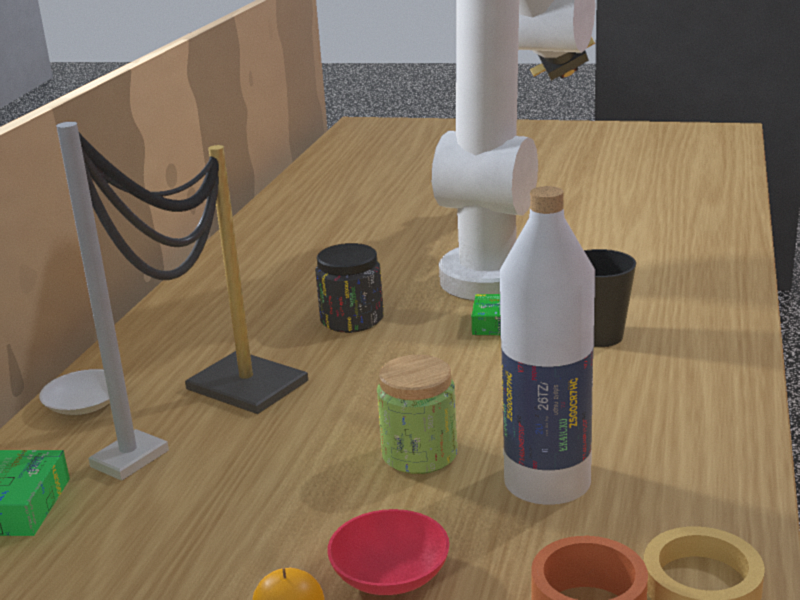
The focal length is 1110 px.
1. What's the distance to the surface at <371, 159> from the camera position? Give it in centimeters. Tell me briefly.
I'd say 214.3 centimetres.
2. In this picture, how far from the camera is the jar at <417, 414>? Give it in centimeters. Tell me briefly.
111.7 centimetres from the camera.
3. does the bowl at <76, 392> sit further than 97 centimetres away from the lens
Return a boolean.
true
4. What is the Euclidean distance between the bowl at <76, 392> and the surface at <407, 519>? Give it in centimeters. Tell me briefly.
Straight line: 51.3 centimetres.
5. Does the camera see the surface at <407, 519> from a shorter distance than the surface at <444, 228>? Return a boolean.
true
6. Where along the depth axis is the surface at <219, 558>, counting from the camera? Give it in centimeters. Tell me briefly.
Somewhere near 104.6 centimetres.
7. is the surface at <554, 73> more distant from the lens than the surface at <183, 207>
Return a boolean.
true
8. What's the camera depth reading for the surface at <586, 416>? Give it in centimeters. Tell me briefly.
Close to 107.0 centimetres.
